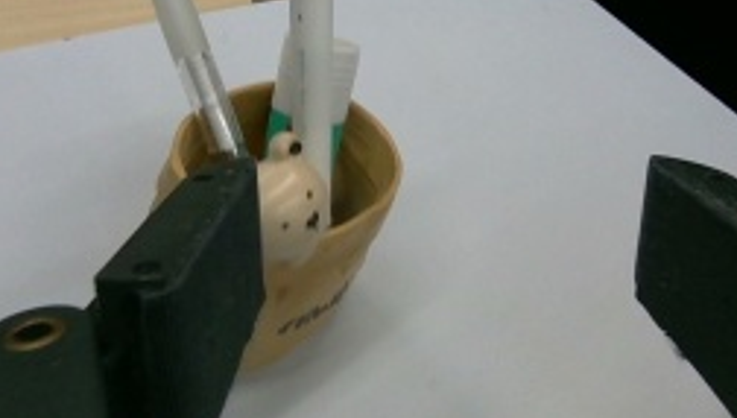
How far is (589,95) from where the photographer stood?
0.42 meters

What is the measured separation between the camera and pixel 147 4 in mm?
387

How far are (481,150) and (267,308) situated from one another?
0.19 meters

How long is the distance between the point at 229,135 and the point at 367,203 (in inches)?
2.34

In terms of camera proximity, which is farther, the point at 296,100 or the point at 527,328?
the point at 527,328

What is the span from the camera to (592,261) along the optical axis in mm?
327

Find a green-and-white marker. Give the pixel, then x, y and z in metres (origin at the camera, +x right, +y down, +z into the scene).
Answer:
(346,83), at (-0.007, -0.042, 0.208)

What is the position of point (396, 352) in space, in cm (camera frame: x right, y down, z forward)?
(1.2, 5.8, 26.3)

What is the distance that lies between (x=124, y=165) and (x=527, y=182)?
8.15 inches

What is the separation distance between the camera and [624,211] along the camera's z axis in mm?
358

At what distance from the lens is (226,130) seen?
7.75 inches

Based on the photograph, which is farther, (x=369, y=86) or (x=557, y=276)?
(x=369, y=86)

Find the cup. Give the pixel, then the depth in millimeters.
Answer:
(293, 244), 168 millimeters

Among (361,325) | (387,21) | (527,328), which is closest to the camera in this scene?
(361,325)

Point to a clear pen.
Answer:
[176,24]

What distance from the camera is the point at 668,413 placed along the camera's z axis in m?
0.28

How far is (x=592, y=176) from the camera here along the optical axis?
1.214 feet

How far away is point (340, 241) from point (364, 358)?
0.257ft

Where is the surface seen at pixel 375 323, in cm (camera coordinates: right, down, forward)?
(0.3, 4.7, 26.9)

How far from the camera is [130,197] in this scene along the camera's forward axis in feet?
0.90
